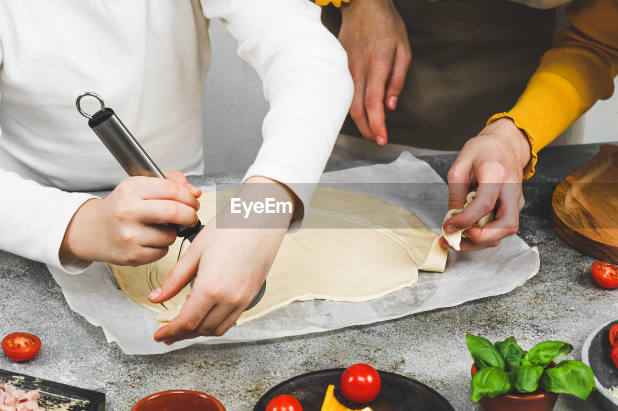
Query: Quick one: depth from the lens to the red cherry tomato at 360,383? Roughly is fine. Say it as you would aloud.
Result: sixty centimetres
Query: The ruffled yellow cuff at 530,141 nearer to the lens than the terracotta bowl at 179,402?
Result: nope
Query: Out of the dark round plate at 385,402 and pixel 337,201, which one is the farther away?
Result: pixel 337,201
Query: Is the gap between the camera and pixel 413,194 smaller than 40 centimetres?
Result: nope
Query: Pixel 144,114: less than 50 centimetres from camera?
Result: nope
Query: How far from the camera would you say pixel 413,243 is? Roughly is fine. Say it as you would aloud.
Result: ninety-one centimetres
